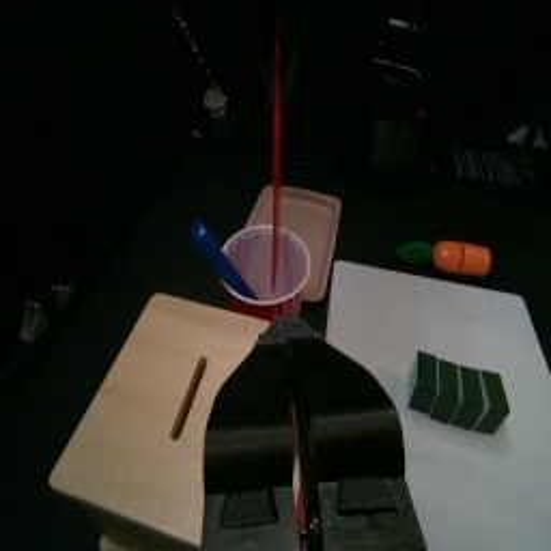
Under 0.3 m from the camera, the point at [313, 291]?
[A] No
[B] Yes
A
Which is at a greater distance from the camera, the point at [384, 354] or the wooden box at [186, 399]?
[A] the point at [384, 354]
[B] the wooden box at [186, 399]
A
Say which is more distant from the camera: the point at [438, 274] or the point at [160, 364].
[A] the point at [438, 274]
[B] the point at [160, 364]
A
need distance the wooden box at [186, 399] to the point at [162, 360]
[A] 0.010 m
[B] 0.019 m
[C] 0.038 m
C
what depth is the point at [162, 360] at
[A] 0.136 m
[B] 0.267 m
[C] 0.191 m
B
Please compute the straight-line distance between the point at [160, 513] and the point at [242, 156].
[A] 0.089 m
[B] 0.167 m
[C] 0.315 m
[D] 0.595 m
D
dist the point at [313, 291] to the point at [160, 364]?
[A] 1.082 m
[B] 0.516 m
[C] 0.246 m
C
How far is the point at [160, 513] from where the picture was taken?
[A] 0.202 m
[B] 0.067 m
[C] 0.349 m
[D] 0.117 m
A
